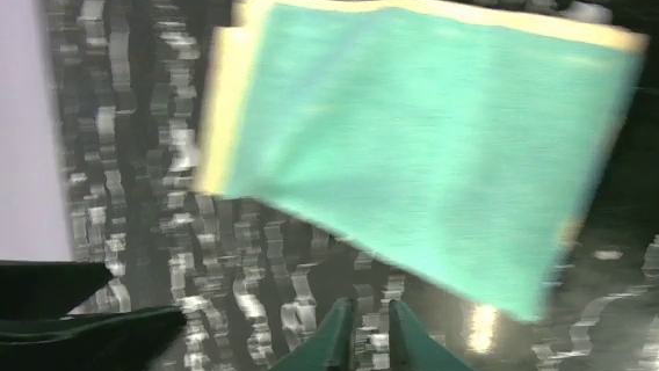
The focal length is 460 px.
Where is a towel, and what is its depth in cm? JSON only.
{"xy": [439, 133], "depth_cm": 22.0}
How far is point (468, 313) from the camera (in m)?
0.256
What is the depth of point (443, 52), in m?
0.221
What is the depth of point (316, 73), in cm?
26.1
